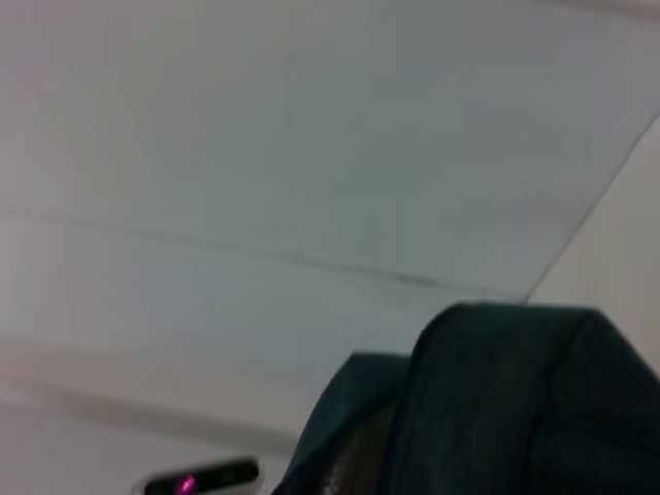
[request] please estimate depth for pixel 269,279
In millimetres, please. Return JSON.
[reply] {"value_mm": 675}
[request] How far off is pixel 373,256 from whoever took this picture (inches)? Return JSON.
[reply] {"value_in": 24.3}
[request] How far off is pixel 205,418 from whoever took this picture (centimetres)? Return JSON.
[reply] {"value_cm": 105.2}
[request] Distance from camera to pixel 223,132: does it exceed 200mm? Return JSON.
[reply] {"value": true}
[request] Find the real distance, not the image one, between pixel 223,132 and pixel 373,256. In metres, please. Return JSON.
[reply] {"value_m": 0.196}
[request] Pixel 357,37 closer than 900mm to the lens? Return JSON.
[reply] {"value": true}
